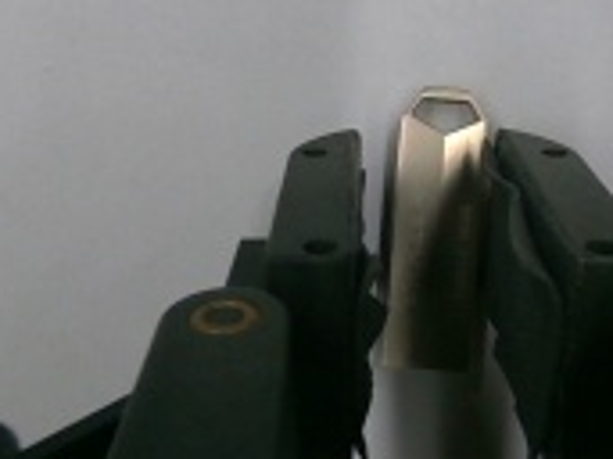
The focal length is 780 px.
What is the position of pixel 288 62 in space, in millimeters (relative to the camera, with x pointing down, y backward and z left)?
(-24, -111, 2)

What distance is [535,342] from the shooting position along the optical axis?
0.253 feet

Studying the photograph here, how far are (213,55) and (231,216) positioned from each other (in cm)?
2.3

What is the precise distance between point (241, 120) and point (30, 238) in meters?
0.04

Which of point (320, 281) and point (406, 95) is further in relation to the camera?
point (406, 95)

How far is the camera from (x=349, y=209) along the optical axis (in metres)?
0.08

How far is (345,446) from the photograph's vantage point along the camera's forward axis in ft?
0.26

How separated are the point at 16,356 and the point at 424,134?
66 millimetres

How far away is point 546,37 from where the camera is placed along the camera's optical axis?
0.11 m

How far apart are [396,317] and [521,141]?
2.7 centimetres

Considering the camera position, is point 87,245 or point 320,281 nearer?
point 320,281

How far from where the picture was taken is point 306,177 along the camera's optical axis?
0.09 m

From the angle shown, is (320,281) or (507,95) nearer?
(320,281)

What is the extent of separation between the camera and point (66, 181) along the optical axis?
0.376ft

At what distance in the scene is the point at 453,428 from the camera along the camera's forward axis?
10.8 cm

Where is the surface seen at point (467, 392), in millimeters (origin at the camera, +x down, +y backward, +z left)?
(23, -108, -23)

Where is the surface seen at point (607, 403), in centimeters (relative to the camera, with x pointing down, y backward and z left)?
(1.7, -7.3, -2.9)

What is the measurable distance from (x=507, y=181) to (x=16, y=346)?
0.239 feet

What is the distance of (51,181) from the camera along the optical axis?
0.377 feet

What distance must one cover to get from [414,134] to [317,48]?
0.02m

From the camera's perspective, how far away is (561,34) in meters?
0.11
